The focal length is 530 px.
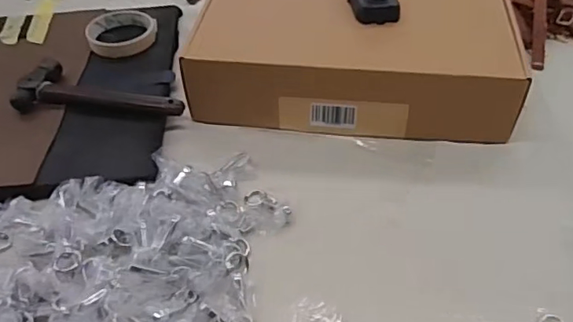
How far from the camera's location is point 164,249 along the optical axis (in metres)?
0.46

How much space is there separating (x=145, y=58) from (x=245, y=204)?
0.957 feet

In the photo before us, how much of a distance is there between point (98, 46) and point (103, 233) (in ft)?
1.02

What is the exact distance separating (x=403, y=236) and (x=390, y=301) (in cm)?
7.3

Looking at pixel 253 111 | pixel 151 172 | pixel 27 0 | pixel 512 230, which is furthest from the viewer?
pixel 27 0

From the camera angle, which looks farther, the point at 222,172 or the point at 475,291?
the point at 222,172

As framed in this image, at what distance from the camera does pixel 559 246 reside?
46.8cm

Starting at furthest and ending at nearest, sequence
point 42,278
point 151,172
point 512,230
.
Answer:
point 151,172 → point 512,230 → point 42,278

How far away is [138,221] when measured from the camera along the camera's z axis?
471mm

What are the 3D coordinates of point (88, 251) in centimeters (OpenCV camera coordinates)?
(-16.9, 7.8, 45.4)

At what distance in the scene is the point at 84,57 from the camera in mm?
690

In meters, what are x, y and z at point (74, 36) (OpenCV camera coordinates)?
(-0.285, -0.167, 0.726)

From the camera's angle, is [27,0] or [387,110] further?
[27,0]

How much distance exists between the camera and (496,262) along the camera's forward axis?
45.9 cm

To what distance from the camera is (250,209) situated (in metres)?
0.50

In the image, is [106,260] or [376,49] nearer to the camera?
[106,260]

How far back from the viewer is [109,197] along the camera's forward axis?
499 millimetres

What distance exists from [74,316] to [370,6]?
0.43 meters

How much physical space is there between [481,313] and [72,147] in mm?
428

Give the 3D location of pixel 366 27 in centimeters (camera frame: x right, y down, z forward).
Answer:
(9.1, -15.0, 59.3)

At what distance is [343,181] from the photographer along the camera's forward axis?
54.2 centimetres

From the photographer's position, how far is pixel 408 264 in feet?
1.55
